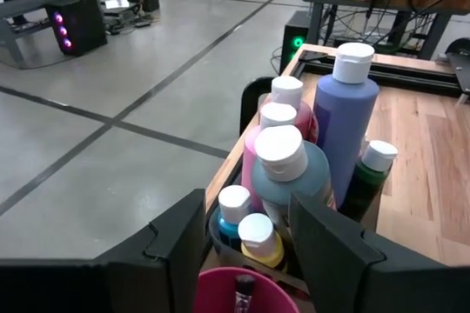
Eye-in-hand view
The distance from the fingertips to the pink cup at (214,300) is 3 inches.
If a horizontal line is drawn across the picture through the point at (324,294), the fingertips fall above it.
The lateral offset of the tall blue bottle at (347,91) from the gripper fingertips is 4 inches to the right.
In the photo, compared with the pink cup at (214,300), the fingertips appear higher.
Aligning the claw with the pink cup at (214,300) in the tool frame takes 1 inch to the left and 3 inches down.
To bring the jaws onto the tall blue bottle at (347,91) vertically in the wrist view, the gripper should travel 1 inch up.
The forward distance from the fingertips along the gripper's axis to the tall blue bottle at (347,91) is 5 inches.
